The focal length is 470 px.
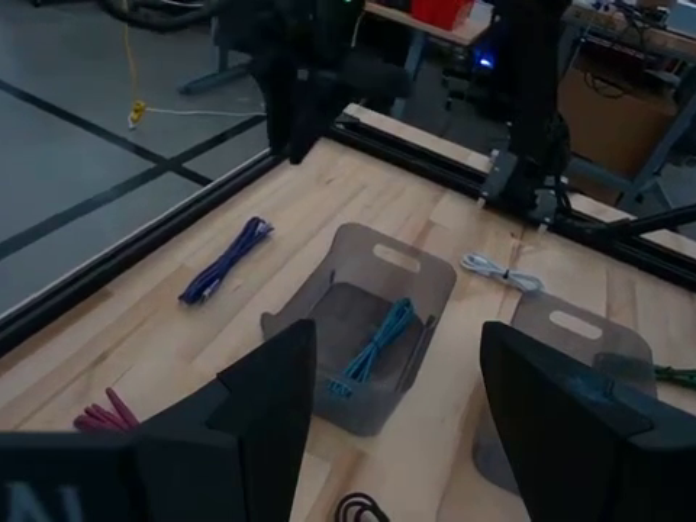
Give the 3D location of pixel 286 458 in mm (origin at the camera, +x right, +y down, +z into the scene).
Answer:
(-11, 34, 80)

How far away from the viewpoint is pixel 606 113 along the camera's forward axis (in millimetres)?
2073

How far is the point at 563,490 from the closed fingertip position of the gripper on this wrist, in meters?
0.045

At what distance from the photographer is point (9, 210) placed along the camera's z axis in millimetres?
1865

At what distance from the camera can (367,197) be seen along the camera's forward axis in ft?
2.418

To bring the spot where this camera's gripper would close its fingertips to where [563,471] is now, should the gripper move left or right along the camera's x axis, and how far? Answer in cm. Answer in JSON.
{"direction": "right", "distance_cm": 2.0}

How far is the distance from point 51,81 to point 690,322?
320.2cm

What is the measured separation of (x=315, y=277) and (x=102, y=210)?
5.816ft

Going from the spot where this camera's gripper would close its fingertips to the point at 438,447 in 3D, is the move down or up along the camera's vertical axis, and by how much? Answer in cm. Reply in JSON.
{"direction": "down", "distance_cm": 15.3}

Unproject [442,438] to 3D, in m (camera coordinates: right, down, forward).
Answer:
(0.090, 0.169, 0.440)

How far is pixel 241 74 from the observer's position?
10.974ft

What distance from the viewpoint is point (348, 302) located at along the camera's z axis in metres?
0.548

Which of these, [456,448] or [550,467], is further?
[456,448]

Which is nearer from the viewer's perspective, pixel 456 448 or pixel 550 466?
pixel 550 466

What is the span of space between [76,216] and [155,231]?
5.316 ft

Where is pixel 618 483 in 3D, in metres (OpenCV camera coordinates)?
(0.035, 0.029, 0.059)

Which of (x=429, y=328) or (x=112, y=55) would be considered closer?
(x=429, y=328)

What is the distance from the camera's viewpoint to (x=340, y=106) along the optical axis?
0.403 m

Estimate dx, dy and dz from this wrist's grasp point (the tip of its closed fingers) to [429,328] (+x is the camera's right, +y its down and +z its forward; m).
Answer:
(0.079, 0.056, 0.419)

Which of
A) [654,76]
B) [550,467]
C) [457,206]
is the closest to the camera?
[550,467]

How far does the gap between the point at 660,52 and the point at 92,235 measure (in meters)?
2.391

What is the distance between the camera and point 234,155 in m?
2.524

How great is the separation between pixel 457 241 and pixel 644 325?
283 mm

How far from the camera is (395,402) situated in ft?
1.266

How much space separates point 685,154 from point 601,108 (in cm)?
90.6

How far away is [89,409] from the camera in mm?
390

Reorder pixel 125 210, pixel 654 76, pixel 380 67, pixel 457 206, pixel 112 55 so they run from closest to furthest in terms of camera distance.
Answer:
pixel 380 67, pixel 457 206, pixel 125 210, pixel 654 76, pixel 112 55
